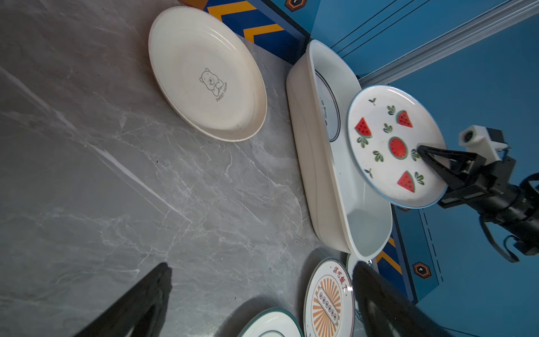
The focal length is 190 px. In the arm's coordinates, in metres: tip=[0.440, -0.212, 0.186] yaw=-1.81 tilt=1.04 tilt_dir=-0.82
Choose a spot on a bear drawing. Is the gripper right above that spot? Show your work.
Bear drawing: at (210, 80)
Where the gripper would land: (156, 254)
Offset right in the picture ≈ 0.038 m
Offset up in the picture ≈ 0.243 m
Picture right, in the arm's axes = (cos(yaw), sin(yaw)) = (cos(-1.81), sin(-1.81)) = (-0.237, -0.972)
Picture up, in the arm's axes = (-sin(yaw), cos(yaw)) = (0.972, -0.237)
Move = offset right · picture right + offset up · picture up = 0.038 · (-0.237, -0.972) + 0.243 · (0.972, -0.237) = (0.227, -0.095) m
New position = tip + move = (0.440, -0.212) + (0.227, -0.095) = (0.667, -0.307) m
Distance to move = √(0.227² + (-0.095)²) = 0.246 m
Lined up (within 0.02 m)? 0.246 ≥ 0.02, so no
